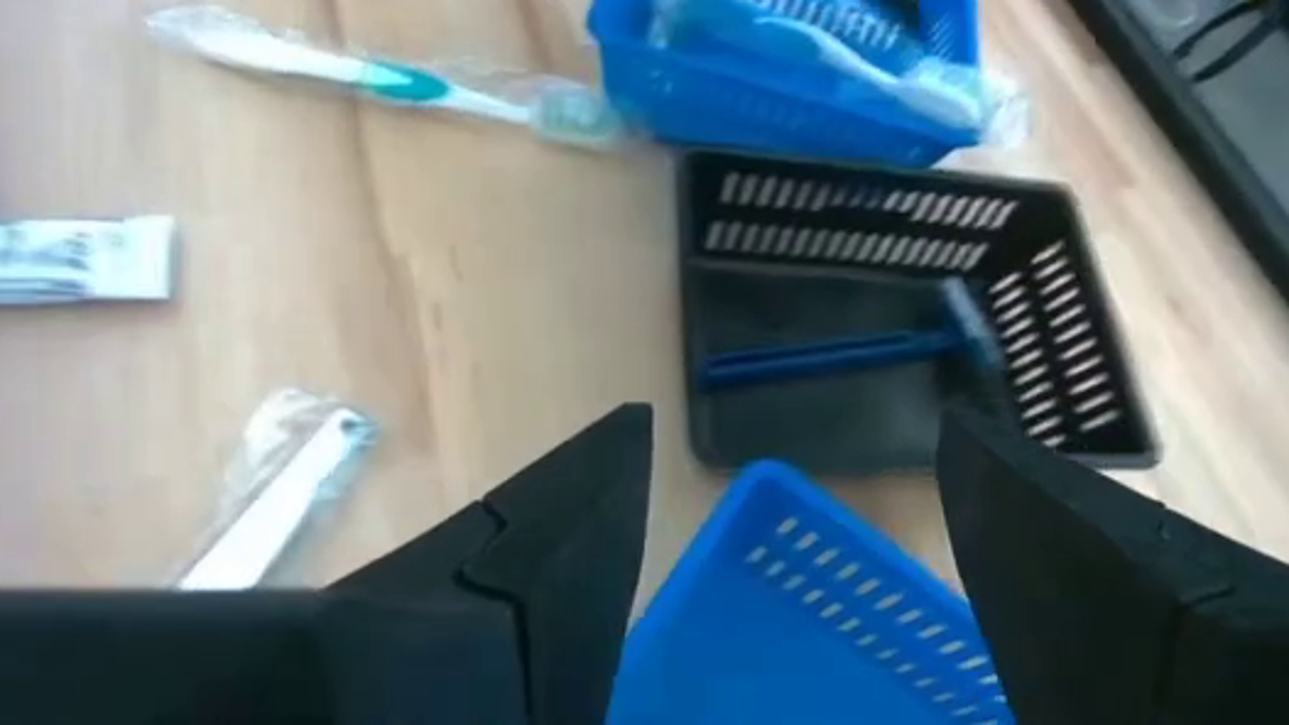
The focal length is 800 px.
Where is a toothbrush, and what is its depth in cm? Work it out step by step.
Position in the image: (572, 118)
Endpoints: (151, 24), (621, 124)
Apparent span = √((621 - 151)² + (124 - 24)²) = 481 px
Real span ≈ 18.0 cm
Distance from the camera = focal length · real span / apparent span = 800 · 18.0 / 481 = 29.9 cm
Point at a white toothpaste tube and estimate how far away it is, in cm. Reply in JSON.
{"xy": [33, 260], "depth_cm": 23.4}
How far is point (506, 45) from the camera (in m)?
0.34
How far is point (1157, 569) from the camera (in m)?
0.06
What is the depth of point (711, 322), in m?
0.29
